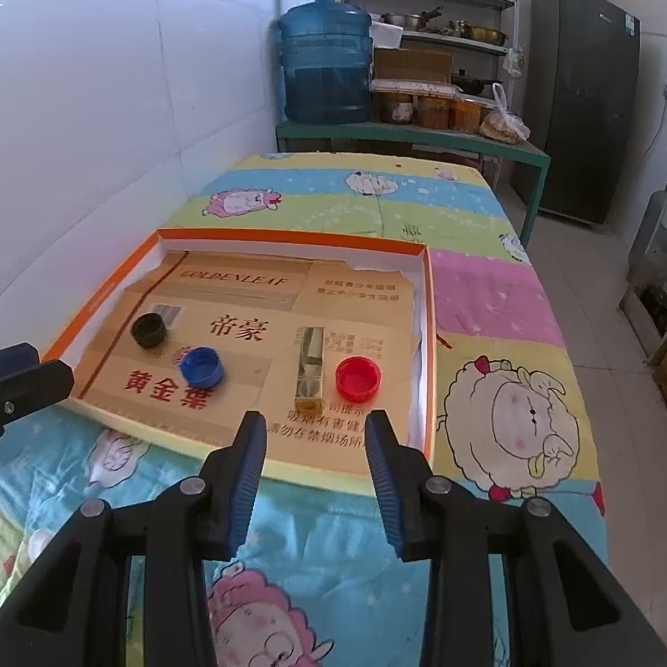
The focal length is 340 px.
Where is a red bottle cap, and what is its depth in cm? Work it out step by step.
Position in the image: (357, 376)
Opposite edges: (335, 379), (380, 379)
Span in pixels = 380 − 335 = 45 px
True span ≈ 3.1 cm
Depth = focal length × true span / span in pixels = 340 × 3.1 / 45 = 23.4 cm
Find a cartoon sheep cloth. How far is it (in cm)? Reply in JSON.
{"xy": [512, 434], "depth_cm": 20.2}
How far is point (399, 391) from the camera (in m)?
0.23
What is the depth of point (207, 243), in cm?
35.9
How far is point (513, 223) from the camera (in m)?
1.53
